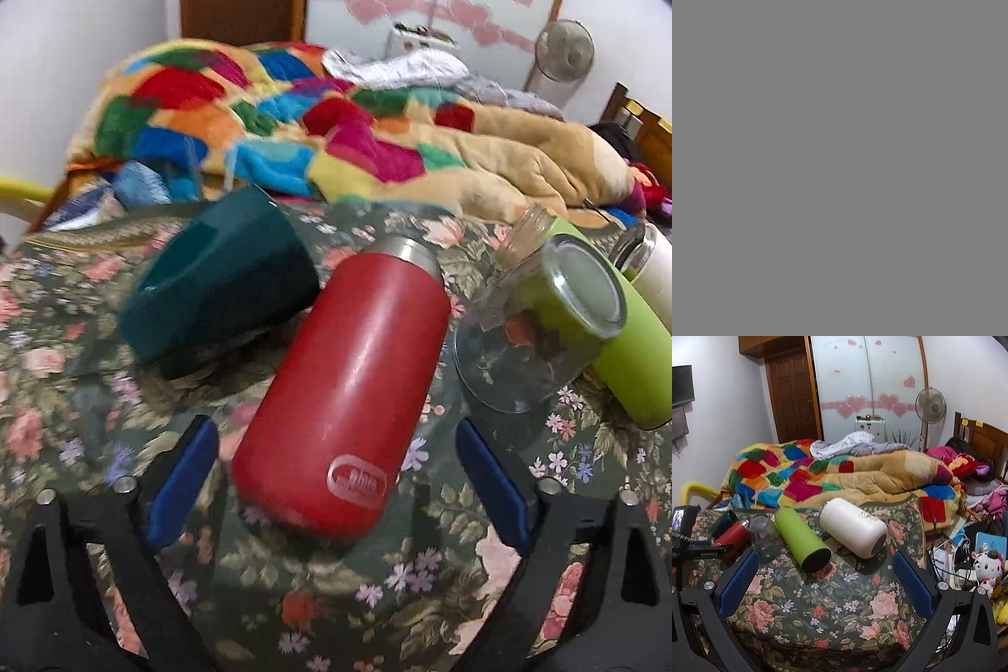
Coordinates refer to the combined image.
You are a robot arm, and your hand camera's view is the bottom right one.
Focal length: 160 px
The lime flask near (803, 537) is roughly 6.2 centimeters across.
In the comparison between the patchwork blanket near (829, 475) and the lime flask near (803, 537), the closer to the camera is the lime flask.
